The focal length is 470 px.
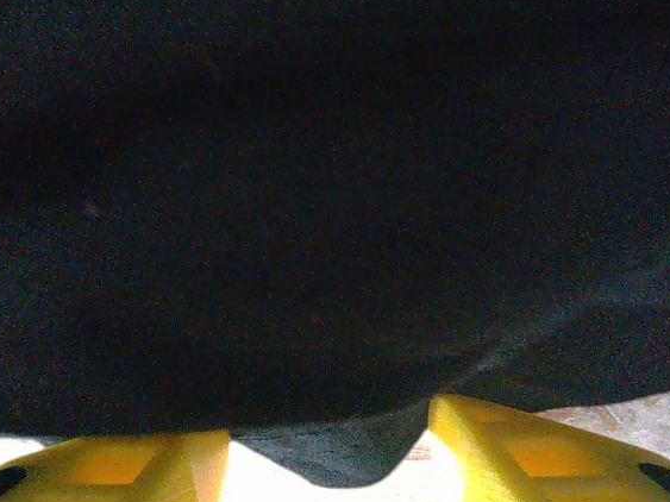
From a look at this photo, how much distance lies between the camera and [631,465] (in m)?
0.064

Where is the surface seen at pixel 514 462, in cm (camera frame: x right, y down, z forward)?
(2.5, 3.0, 6.6)

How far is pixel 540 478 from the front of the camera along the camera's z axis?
62mm

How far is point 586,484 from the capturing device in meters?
0.061

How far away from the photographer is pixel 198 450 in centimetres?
7.6

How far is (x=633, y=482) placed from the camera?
60mm

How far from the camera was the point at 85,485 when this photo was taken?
6.1cm

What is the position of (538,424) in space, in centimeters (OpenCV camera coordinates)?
(3.3, 2.8, 7.6)

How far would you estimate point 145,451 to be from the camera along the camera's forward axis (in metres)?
0.071

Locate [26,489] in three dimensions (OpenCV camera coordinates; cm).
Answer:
(-4.0, 3.1, 5.9)

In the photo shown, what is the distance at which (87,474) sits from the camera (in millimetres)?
67

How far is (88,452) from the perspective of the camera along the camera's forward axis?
70 millimetres
